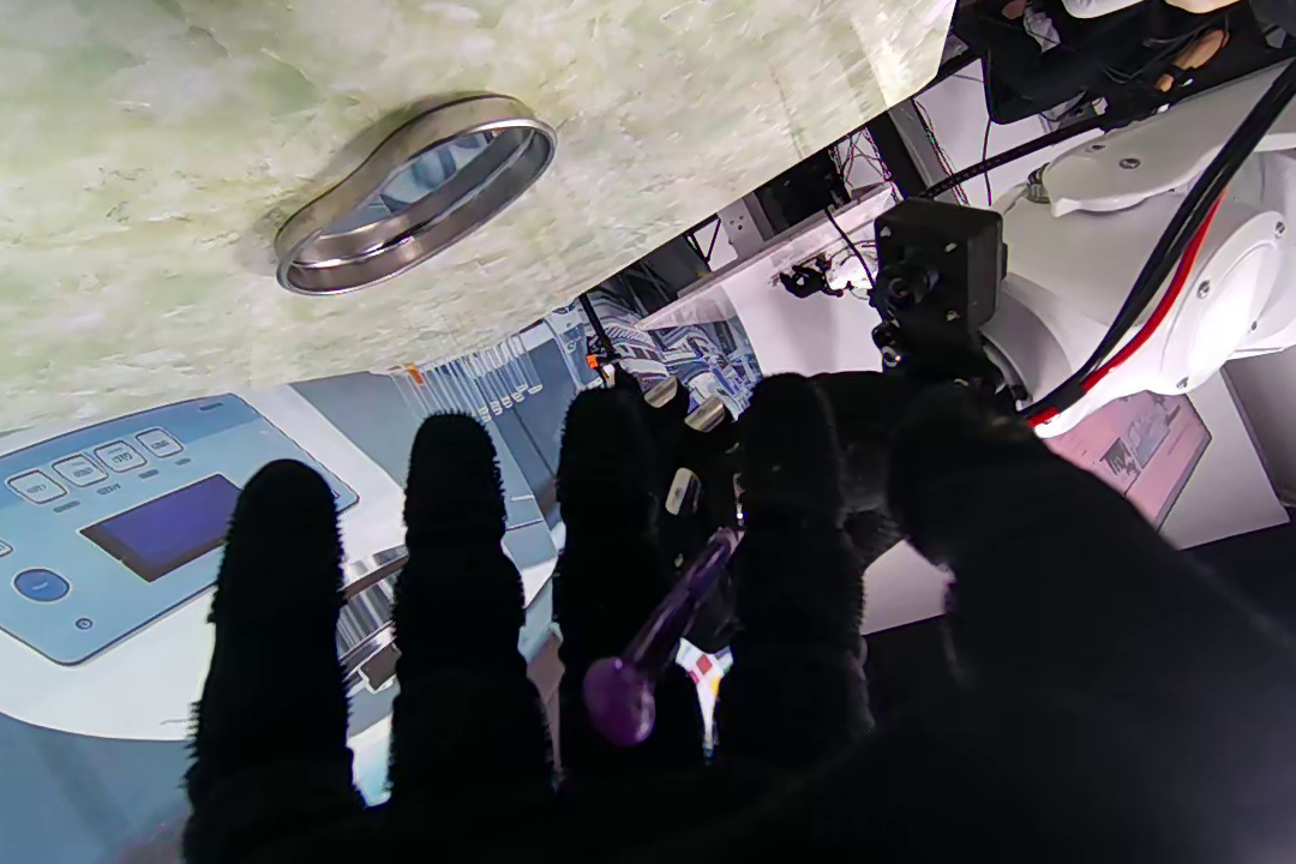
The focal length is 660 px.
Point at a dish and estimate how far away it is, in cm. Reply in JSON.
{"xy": [415, 193], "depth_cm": 42.7}
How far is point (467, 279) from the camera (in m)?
0.65
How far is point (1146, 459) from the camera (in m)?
0.85
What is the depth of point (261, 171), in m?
0.32
